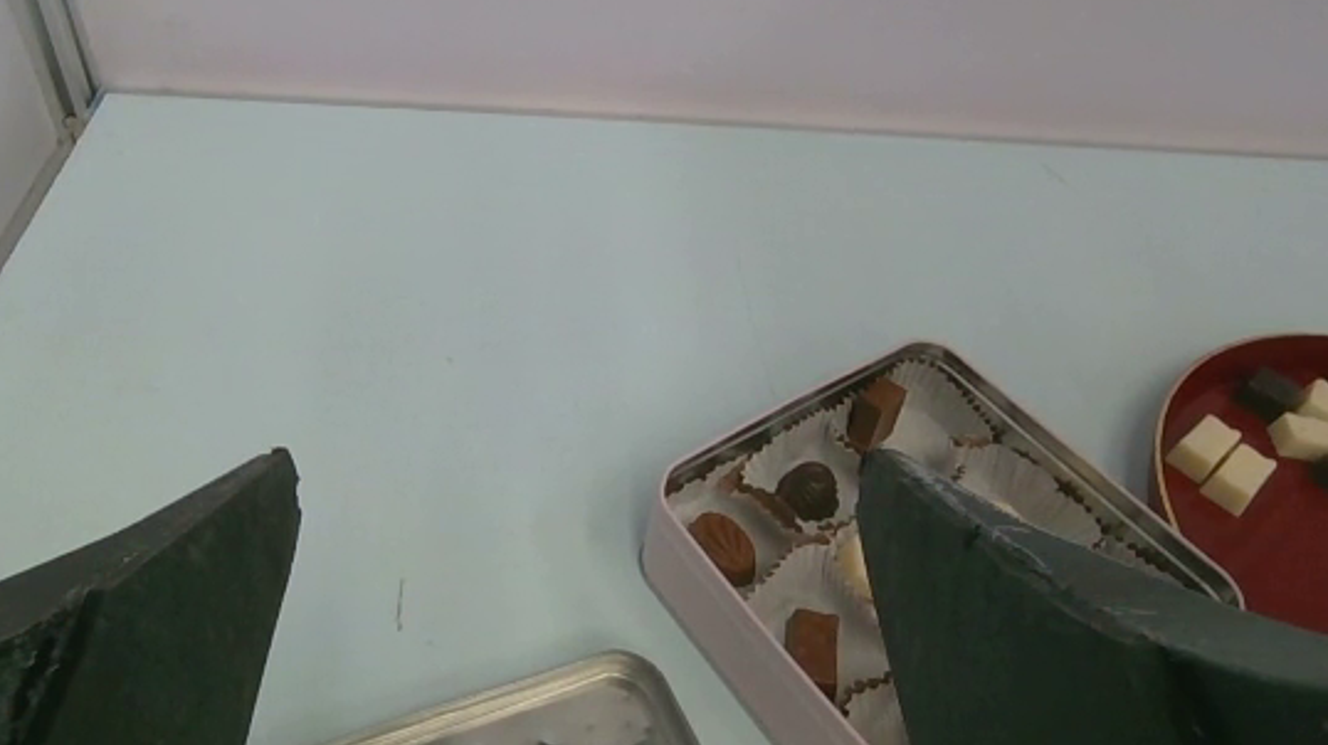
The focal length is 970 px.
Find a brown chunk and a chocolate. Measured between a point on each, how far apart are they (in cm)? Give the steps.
Brown chunk: pixel (877, 410), depth ~ 46.2 cm
Chocolate: pixel (722, 529), depth ~ 43.0 cm
Difference in the image plane ~ 9.4 cm
Depth difference = 46.2 - 43.0 = 3.2 cm
Total distance = sqrt(difference in the image plane**2 + depth difference**2) = sqrt(9.4**2 + 3.2**2) = 9.9 cm
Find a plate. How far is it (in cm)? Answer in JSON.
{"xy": [1294, 553], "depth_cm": 46.4}
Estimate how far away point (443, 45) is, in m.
0.66
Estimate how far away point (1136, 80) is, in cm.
69.3
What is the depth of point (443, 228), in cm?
59.1
